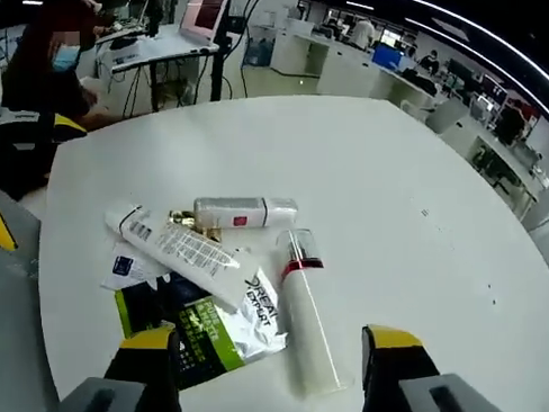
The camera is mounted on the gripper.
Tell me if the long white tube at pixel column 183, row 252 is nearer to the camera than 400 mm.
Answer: Yep
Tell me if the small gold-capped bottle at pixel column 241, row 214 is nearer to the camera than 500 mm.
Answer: Yep
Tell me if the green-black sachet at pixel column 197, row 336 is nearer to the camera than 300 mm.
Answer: Yep
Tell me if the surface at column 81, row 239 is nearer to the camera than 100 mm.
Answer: Nope
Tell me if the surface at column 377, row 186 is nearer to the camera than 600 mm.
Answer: Yep
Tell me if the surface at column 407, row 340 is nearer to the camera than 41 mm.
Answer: Nope
